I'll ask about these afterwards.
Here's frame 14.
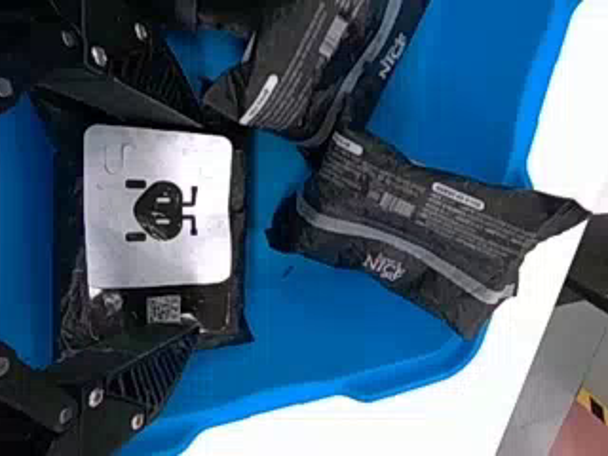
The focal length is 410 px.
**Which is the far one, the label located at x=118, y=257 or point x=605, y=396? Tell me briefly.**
Point x=605, y=396, I'd say.

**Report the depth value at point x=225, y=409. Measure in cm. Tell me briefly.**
Looks like 18.9 centimeters.

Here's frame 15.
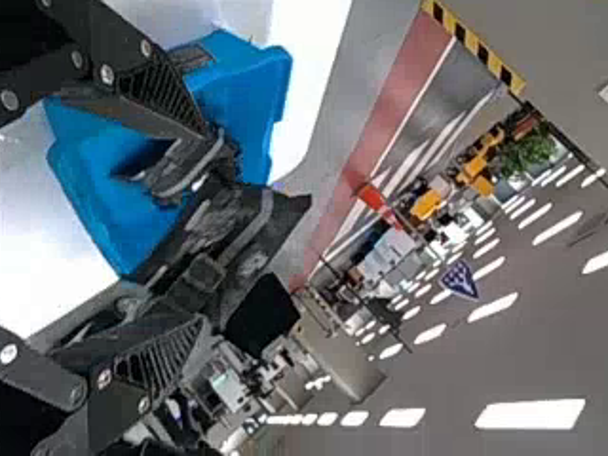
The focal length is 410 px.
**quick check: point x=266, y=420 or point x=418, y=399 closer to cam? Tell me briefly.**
Point x=418, y=399 is closer.

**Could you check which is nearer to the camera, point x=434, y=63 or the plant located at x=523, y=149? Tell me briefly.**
That would be point x=434, y=63.

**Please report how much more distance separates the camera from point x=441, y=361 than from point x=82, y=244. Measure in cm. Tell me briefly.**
Estimated 499.8 centimeters.

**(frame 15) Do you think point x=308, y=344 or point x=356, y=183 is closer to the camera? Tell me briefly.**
That would be point x=356, y=183.

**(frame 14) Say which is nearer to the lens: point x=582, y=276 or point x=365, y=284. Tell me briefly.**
Should be point x=365, y=284.

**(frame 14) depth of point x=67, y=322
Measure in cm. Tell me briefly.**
Maybe 17.8 centimeters.

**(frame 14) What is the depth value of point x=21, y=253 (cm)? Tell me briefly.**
17.1 centimeters.

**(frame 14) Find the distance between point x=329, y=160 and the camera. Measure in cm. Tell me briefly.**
Approximately 17.8 centimeters.

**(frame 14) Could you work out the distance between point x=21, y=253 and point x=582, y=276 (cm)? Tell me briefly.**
Somewhere around 208.7 centimeters.

